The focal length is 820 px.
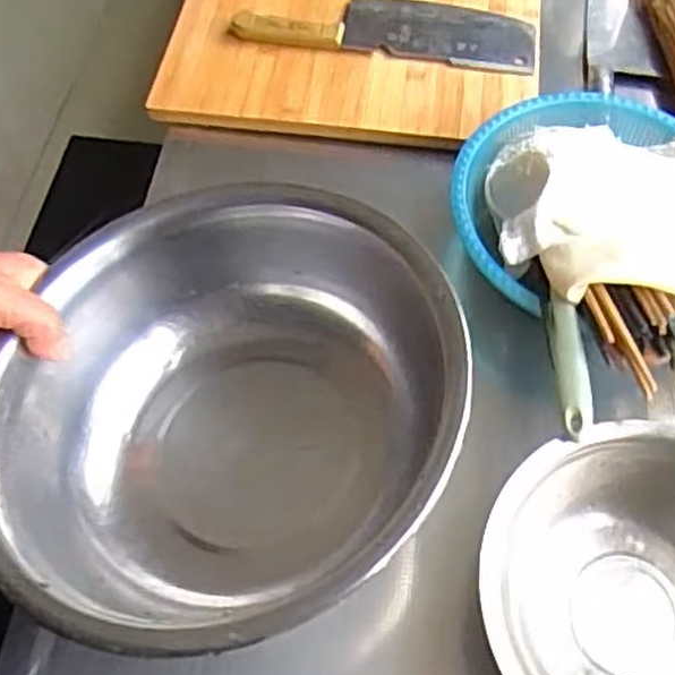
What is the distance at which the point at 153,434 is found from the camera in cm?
55.8

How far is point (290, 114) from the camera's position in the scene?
762 millimetres

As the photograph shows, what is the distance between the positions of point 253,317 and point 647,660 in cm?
34.8

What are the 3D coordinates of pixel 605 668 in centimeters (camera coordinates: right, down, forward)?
(17.8, 21.4, 54.9)

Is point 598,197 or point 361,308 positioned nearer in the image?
point 361,308

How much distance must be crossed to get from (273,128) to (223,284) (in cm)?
27.3

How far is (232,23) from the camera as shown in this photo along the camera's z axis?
813 millimetres

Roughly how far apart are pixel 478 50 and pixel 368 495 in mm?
498

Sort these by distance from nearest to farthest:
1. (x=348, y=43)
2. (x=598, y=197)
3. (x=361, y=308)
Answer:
(x=361, y=308), (x=598, y=197), (x=348, y=43)

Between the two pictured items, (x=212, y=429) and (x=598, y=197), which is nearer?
(x=212, y=429)

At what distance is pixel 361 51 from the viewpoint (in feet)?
2.603

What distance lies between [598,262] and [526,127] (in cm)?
17.8

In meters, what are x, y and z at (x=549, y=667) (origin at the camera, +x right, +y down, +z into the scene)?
(0.138, 0.208, 0.538)

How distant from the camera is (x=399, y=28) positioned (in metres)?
0.792

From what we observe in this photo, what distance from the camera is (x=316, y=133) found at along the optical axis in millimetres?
768

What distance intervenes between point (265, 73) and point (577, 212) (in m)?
0.349

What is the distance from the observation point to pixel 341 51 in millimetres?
798

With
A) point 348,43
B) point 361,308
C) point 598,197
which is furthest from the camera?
point 348,43

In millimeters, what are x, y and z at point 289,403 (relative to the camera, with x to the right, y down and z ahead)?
(-29, 39, 530)

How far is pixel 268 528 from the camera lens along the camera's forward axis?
0.495m

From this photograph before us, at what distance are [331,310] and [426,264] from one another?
88 mm

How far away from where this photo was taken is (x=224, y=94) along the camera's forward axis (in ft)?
2.608
